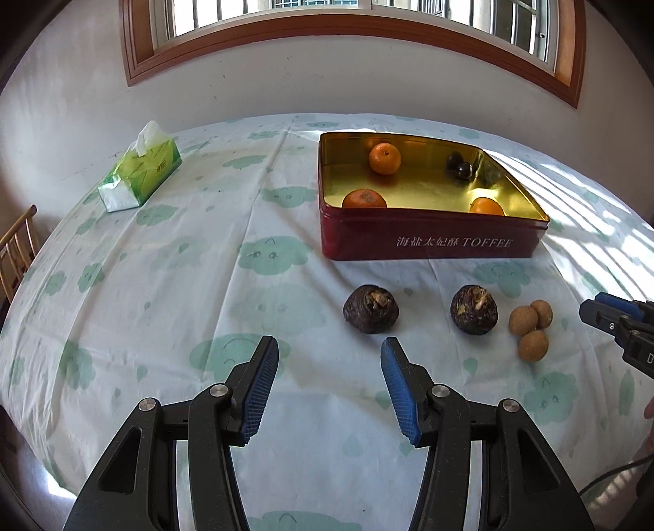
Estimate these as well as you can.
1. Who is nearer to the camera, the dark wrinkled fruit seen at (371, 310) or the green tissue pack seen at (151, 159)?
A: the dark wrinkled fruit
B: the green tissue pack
A
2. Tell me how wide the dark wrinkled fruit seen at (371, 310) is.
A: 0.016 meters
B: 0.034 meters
B
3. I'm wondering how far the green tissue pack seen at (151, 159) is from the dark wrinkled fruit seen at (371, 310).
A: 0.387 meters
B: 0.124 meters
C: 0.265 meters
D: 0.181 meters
A
